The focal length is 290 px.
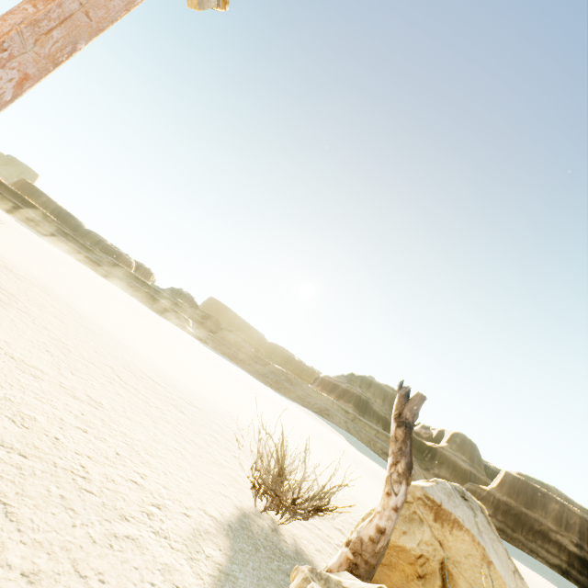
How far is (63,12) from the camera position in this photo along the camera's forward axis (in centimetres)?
135

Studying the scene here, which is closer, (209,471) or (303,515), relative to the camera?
(303,515)

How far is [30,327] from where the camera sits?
512 centimetres

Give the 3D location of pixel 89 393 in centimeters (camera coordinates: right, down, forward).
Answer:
(-281, 137, 404)

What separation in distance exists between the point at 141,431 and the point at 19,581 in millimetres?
2636

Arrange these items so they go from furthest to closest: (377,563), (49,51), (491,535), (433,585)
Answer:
(491,535) > (433,585) > (377,563) > (49,51)

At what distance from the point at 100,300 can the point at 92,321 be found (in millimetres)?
10132

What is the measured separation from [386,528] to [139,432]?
3.17 meters

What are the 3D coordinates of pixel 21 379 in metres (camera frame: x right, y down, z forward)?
(-3.01, 0.95, 3.25)

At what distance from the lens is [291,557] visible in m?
3.29

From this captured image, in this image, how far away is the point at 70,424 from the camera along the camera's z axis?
3014mm

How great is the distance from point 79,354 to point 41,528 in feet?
14.5

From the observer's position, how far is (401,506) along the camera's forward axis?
3135 mm

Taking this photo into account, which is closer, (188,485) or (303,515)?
(188,485)

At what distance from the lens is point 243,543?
2.95 metres

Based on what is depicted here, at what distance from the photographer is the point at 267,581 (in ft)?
8.63

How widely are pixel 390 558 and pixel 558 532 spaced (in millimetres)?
90701

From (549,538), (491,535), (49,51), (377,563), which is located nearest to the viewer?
(49,51)

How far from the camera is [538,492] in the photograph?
2594 inches

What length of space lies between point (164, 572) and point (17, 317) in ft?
17.5

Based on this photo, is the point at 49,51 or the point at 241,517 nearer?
the point at 49,51

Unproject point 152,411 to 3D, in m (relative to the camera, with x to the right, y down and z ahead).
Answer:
(-2.40, 1.99, 5.00)

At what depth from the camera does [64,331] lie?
6.29 metres
